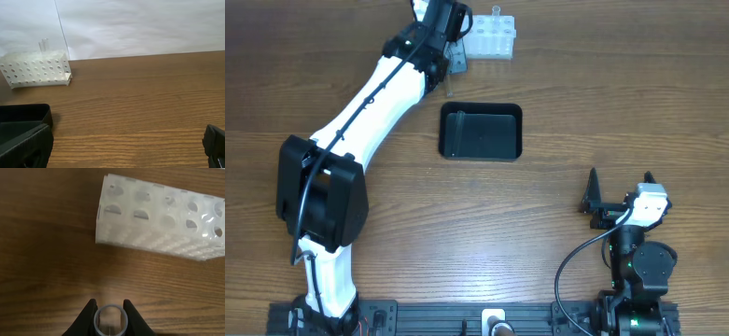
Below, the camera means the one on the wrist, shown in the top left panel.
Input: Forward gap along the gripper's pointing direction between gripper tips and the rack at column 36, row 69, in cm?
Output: 33.5 cm
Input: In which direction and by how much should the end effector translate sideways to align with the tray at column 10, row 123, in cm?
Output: 26.5 cm left
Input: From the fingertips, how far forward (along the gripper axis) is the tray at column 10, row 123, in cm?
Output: 18.7 cm
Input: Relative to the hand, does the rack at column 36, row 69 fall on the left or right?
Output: Left
